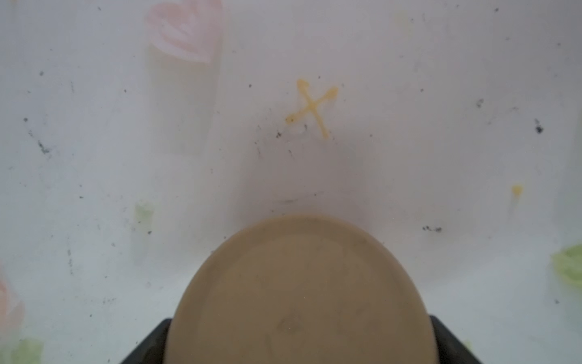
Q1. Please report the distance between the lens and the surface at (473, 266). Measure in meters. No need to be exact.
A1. The camera is 0.13 m from the surface at (473, 266).

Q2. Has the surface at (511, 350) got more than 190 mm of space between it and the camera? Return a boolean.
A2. false

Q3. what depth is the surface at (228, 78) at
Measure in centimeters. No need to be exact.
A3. Around 12 cm.

